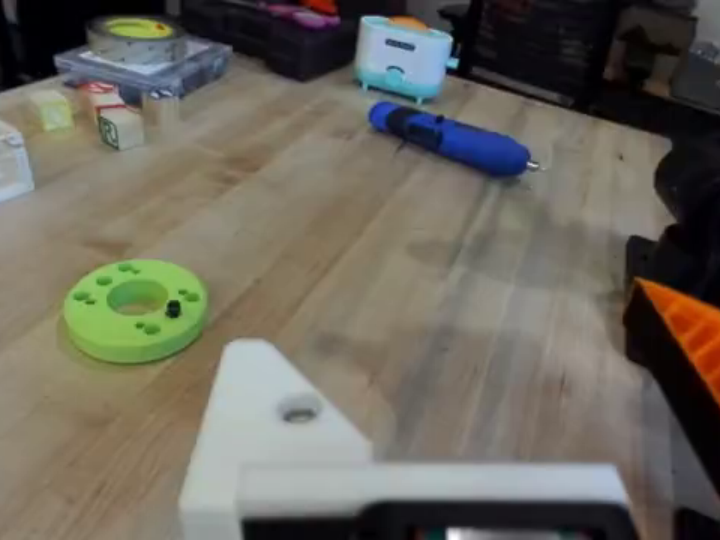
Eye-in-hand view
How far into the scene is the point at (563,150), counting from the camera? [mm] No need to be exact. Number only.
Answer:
753
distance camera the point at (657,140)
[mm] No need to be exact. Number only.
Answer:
849
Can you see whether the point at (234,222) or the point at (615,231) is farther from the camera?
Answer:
point at (615,231)
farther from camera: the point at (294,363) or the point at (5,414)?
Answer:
point at (294,363)
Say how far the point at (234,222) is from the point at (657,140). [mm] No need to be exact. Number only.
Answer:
700
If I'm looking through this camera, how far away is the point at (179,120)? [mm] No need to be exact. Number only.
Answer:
636
